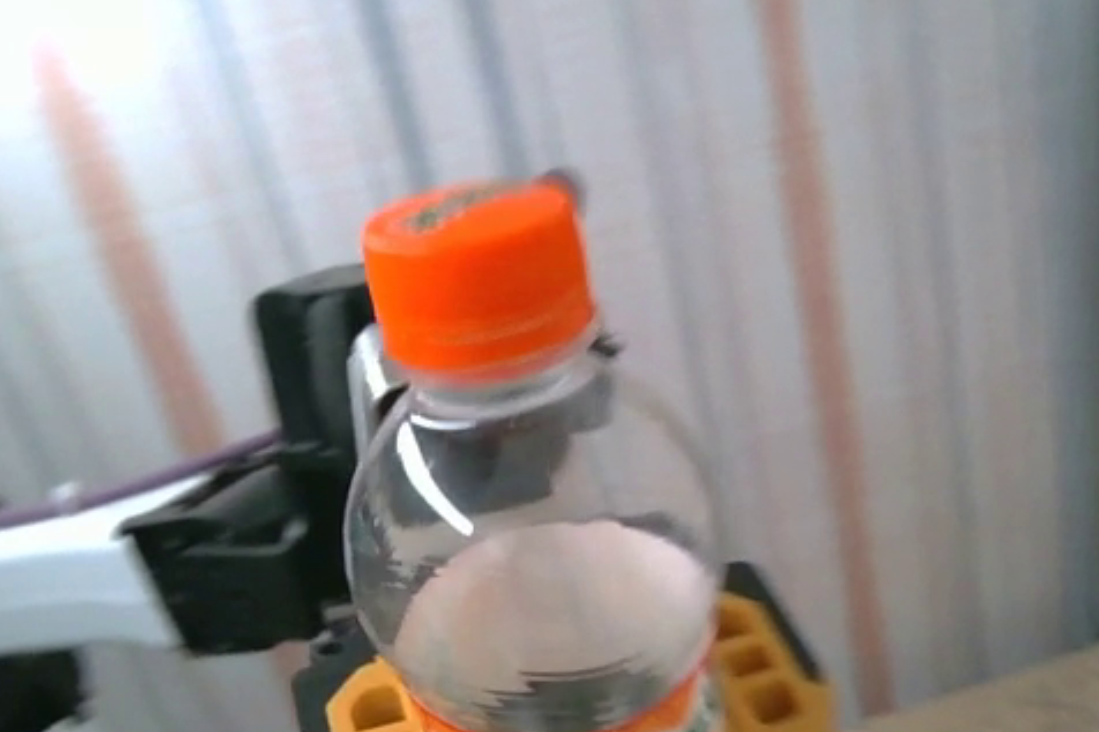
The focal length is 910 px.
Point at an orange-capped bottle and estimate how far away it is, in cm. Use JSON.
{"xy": [534, 559], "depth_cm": 13.0}
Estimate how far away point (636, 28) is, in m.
0.684
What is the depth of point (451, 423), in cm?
13.1
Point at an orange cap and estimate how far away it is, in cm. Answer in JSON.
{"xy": [476, 266], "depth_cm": 11.6}
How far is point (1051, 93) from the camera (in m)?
0.757
